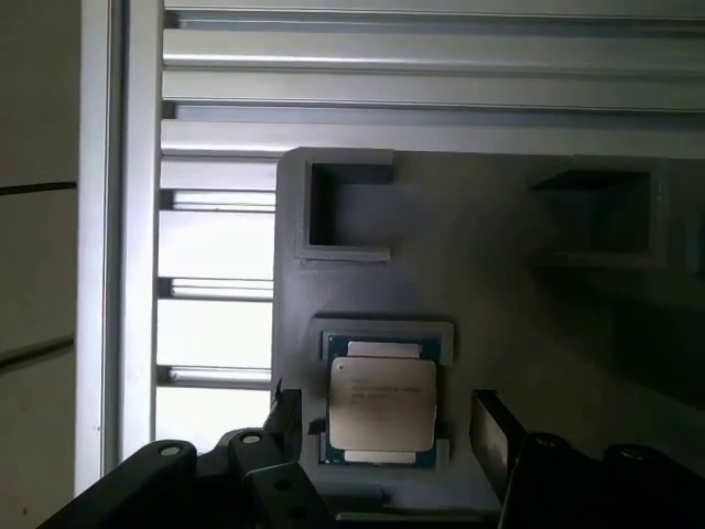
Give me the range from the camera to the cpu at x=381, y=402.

0.172 m.

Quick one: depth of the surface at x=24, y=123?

1.007 m.

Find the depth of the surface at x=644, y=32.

0.189 m.

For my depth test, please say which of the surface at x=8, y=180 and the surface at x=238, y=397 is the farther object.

The surface at x=8, y=180.

